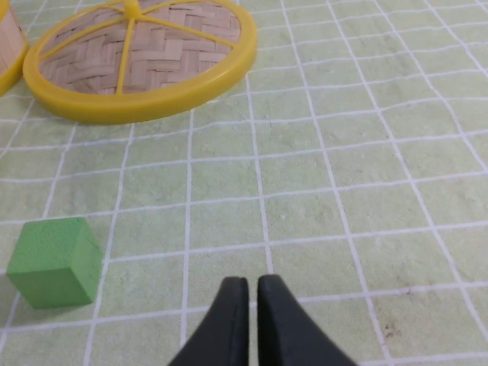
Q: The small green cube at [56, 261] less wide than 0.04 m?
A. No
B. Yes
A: A
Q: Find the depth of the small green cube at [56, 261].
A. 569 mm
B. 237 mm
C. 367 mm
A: B
